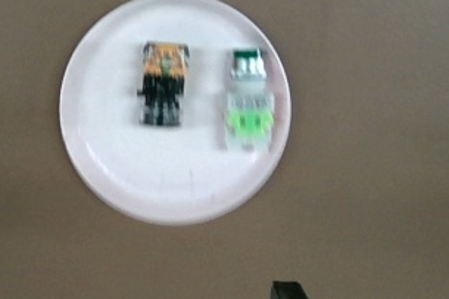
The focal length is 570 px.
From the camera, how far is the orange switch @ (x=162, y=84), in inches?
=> 17.6 in
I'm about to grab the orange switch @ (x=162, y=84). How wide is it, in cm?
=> 3.4 cm
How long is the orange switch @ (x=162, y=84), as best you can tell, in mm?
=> 66 mm
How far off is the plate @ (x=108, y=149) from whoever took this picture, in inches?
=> 18.6 in
